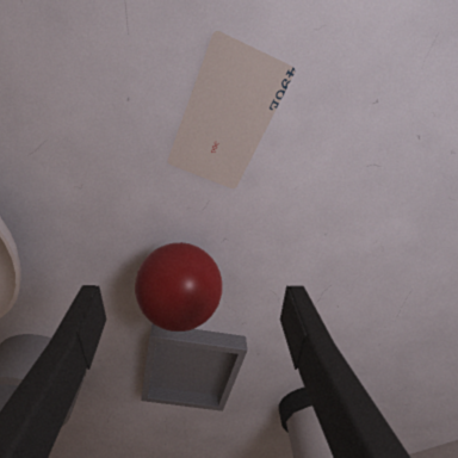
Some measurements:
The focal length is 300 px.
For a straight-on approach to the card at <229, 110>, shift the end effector 0.9 in right and 2.4 in up.
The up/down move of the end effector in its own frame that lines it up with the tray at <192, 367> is 8.2 in down.
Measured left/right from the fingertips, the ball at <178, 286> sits 0.4 in left.
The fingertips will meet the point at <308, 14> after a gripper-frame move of 2.5 in right, 4.4 in up and 4.3 in forward.
